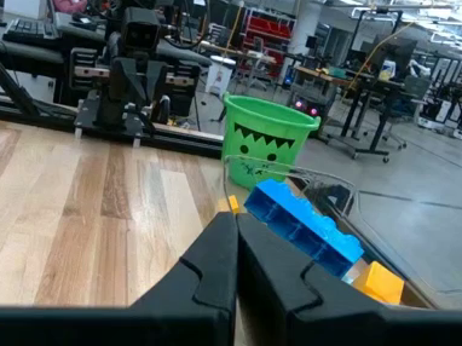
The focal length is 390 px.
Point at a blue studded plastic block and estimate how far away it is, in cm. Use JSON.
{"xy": [283, 209], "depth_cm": 42.2}
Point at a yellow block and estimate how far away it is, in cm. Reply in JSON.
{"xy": [376, 282], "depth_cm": 35.2}
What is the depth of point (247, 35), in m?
5.381
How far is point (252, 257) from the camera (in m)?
0.081
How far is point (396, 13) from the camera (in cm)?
559.3
